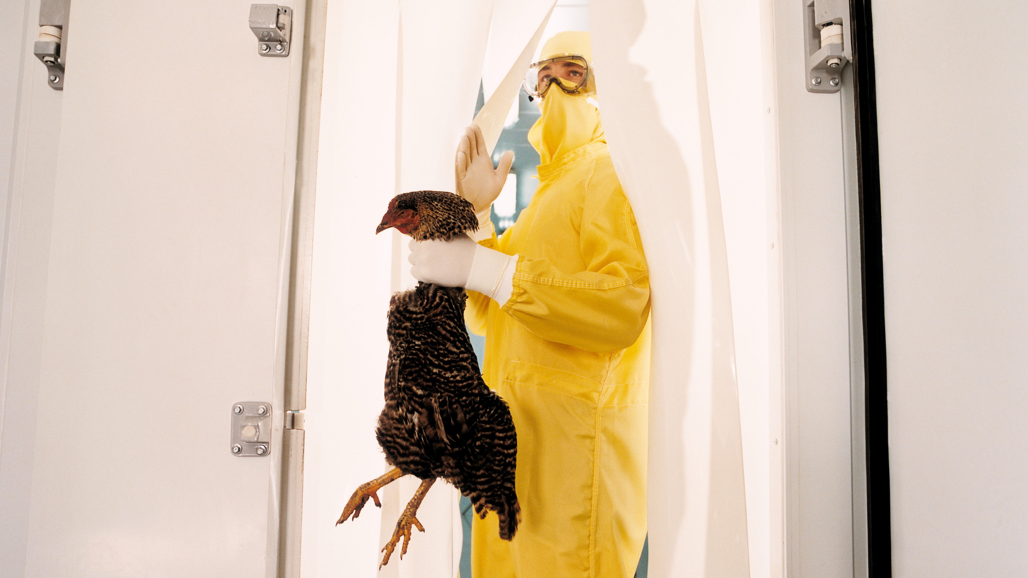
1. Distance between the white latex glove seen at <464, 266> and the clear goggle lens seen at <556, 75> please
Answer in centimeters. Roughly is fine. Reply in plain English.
Measured in 3D, the distance from the white latex glove seen at <464, 266> to the clear goggle lens seen at <556, 75> is 48 cm.
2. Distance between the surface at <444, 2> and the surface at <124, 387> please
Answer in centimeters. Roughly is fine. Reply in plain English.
Measured in 3D, the distance from the surface at <444, 2> to the surface at <124, 387> is 100 cm.
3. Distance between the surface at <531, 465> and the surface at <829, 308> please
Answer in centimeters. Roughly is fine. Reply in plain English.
Measured in 3D, the distance from the surface at <531, 465> to the surface at <829, 308> is 67 cm.
